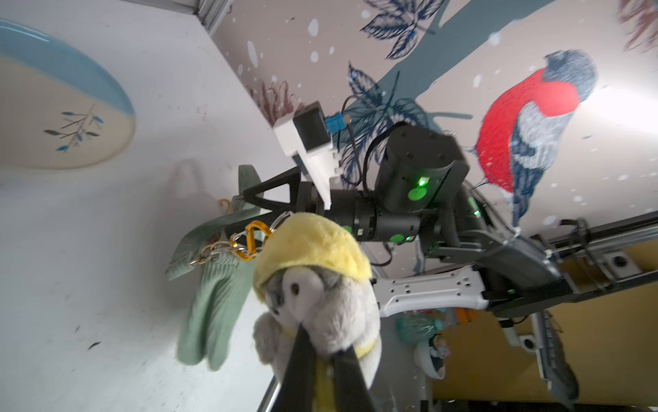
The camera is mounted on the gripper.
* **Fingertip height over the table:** 0.332 meters
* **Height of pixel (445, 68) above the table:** 0.440 meters
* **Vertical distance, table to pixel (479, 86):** 0.481 meters
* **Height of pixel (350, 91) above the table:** 0.229 meters
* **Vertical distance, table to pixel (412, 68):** 0.381 meters
